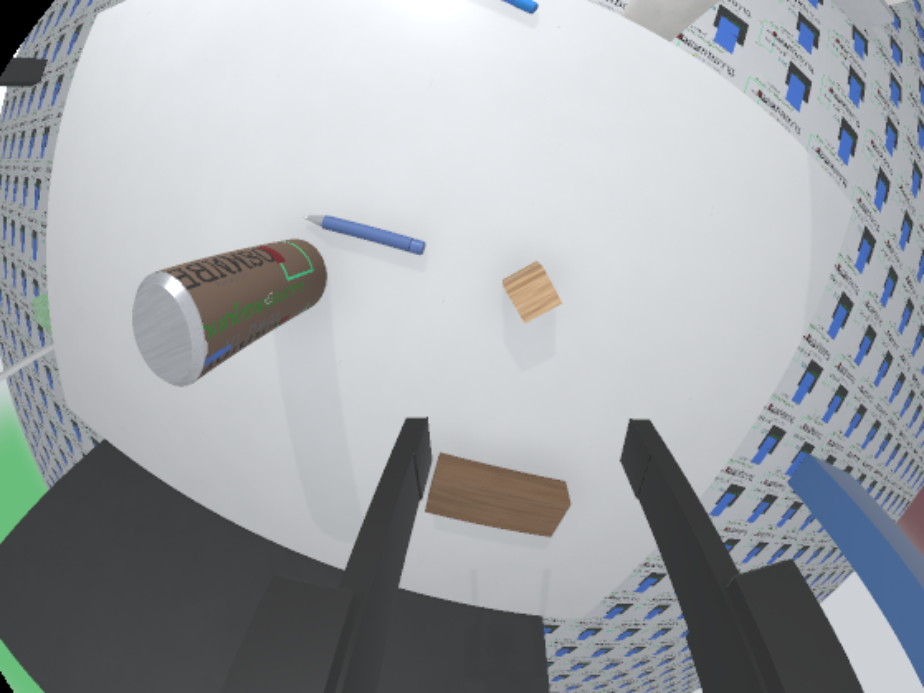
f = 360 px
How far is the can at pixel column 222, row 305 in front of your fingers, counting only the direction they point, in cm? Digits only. 3
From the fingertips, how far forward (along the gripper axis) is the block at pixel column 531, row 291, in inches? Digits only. 5
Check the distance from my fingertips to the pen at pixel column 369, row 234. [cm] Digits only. 17
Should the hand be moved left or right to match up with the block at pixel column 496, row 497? left
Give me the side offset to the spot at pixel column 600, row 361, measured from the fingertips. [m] 0.06 to the right
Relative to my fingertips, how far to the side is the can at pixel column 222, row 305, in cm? 13 to the left
